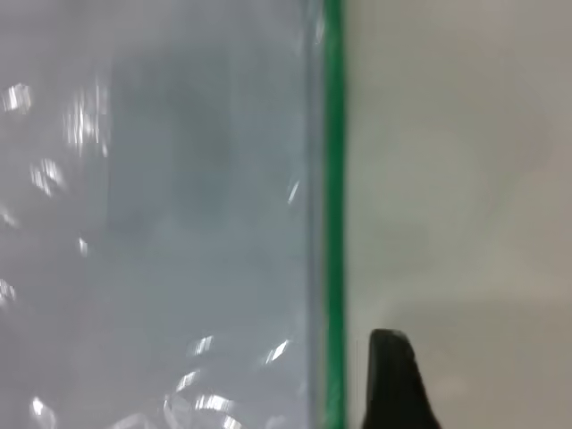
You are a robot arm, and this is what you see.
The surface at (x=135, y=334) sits 288 millimetres from the camera.
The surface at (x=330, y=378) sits 272 millimetres from the camera.
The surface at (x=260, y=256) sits 284 millimetres from the camera.
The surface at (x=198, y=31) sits 300 millimetres from the camera.
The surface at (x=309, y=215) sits 282 millimetres from the camera.
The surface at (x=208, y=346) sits 282 millimetres from the camera.
